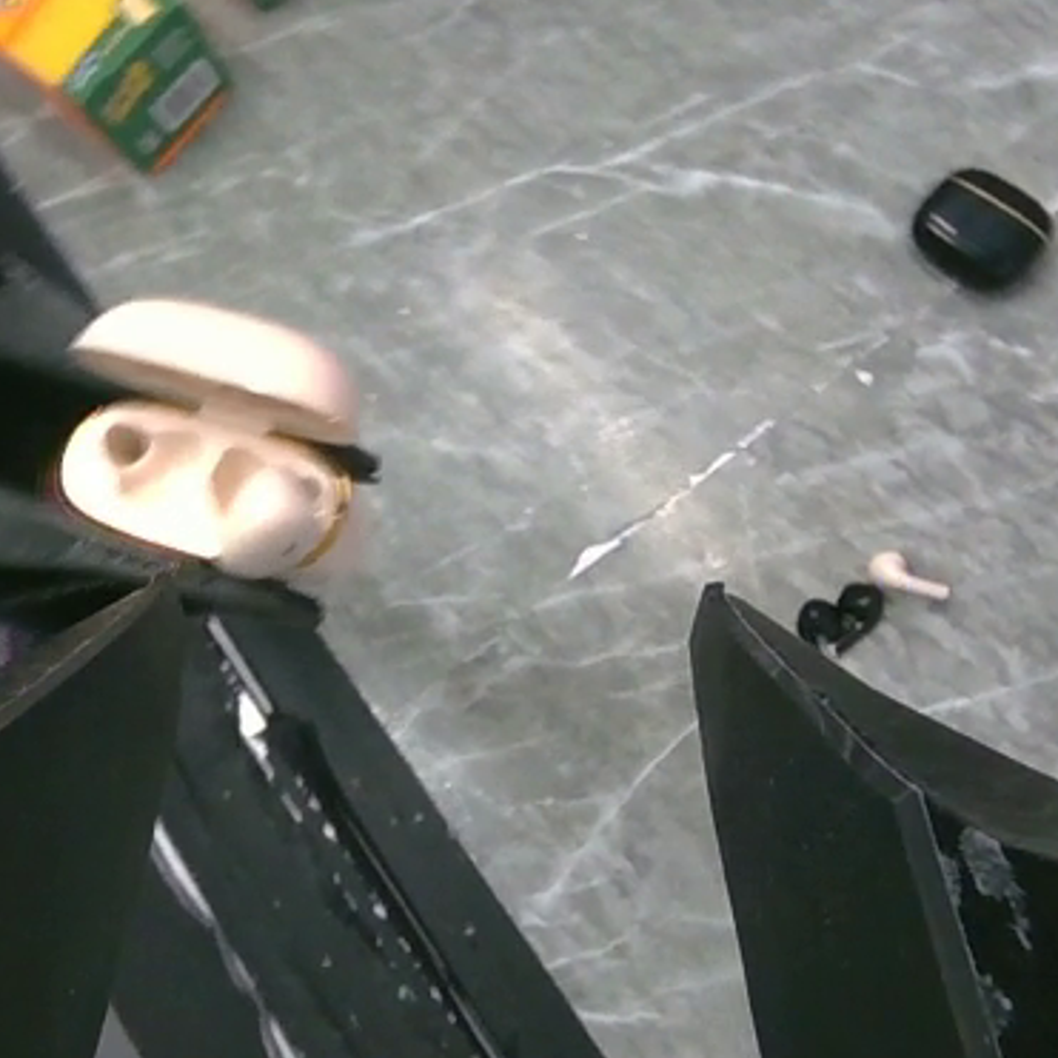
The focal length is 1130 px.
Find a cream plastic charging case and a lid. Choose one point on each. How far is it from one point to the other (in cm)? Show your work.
Cream plastic charging case: pixel (206, 469), depth ≈ 20.0 cm
Lid: pixel (169, 349), depth ≈ 18.8 cm
Offset in the image plane ≈ 2.0 cm
Depth offset = 20.0 - 18.8 = 1.2 cm
Total distance = √(offset in the image plane² + depth offset²) = √(2.0² + 1.2²) = 2.3 cm
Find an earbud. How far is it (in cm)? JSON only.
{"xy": [891, 571], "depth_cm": 44.5}
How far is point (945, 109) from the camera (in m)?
0.508
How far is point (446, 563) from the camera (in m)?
0.493
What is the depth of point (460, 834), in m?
0.460
